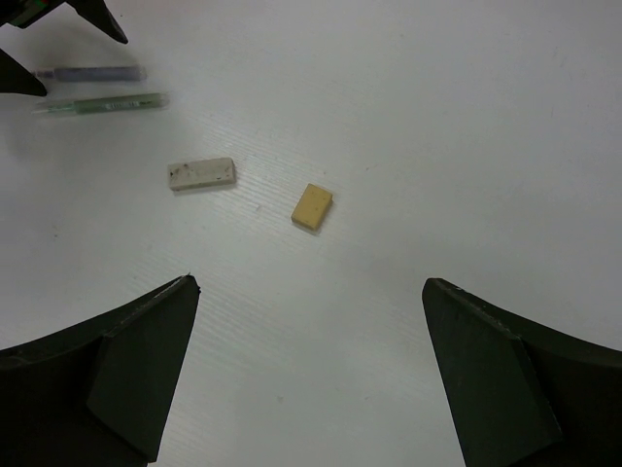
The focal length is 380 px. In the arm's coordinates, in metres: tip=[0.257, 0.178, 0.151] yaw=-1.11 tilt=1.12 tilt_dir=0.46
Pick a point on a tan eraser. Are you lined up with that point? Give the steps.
Tan eraser: pixel (311, 206)
Going straight down, the gripper lands at: (311, 311)
Offset right in the image ~ 0.001 m
Offset up in the image ~ 0.080 m
Image right, in the arm's axes = (cos(yaw), sin(yaw)) = (cos(-1.11), sin(-1.11)) = (0.445, -0.896)
Image up, in the arm's axes = (-sin(yaw), cos(yaw)) = (0.896, 0.445)
Move = offset right * image right + offset up * image up = 0.001 * (0.445, -0.896) + 0.080 * (0.896, 0.445) = (0.072, 0.035) m
Goal = tip + move = (0.257, 0.178) + (0.072, 0.035) = (0.329, 0.213) m
Length of the move = sqrt(0.072**2 + 0.035**2) = 0.080 m
Lined up (within 0.02 m)? 0.080 >= 0.02, so no
